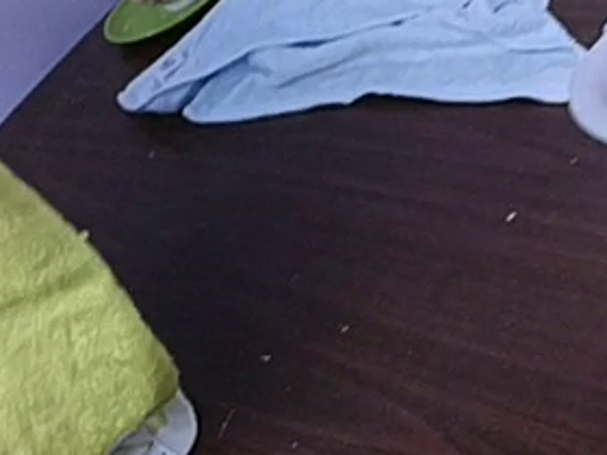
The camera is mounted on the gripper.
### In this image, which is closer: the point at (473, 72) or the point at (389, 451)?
point at (389, 451)

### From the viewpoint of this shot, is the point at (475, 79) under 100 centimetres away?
yes

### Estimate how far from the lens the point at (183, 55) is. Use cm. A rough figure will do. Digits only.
65

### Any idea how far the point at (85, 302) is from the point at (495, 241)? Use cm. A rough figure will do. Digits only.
22

